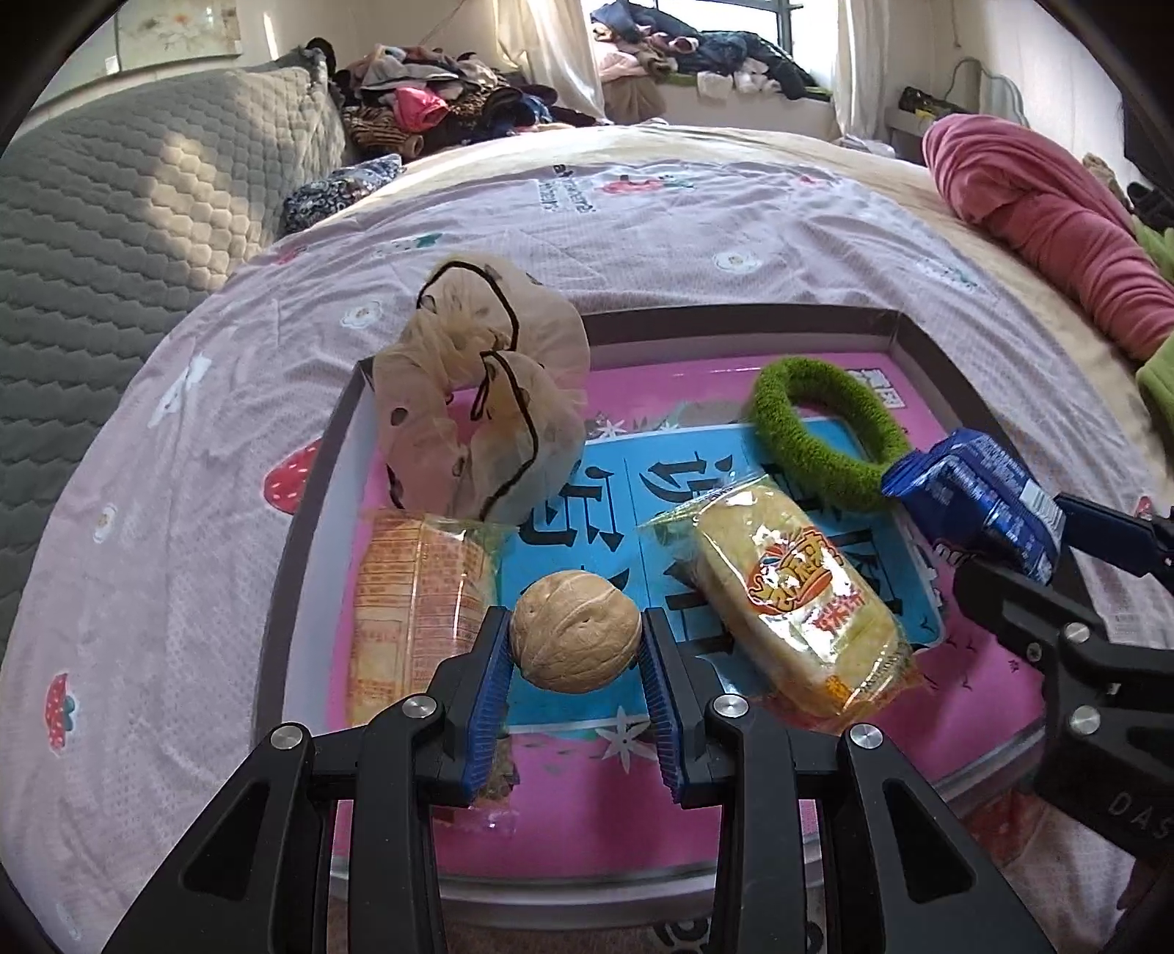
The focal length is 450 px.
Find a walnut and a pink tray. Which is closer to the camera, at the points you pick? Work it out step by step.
Walnut: at (574, 641), depth ≈ 10.1 cm
Pink tray: at (742, 368), depth ≈ 20.9 cm
Compare the depths: 10.1 < 20.9
Answer: walnut
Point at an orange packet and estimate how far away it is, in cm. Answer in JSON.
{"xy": [415, 610], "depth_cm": 12.2}
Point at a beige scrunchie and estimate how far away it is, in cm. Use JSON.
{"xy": [485, 397], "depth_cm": 15.7}
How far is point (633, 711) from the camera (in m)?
0.13
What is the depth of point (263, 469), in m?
0.21
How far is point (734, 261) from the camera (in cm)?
27.4
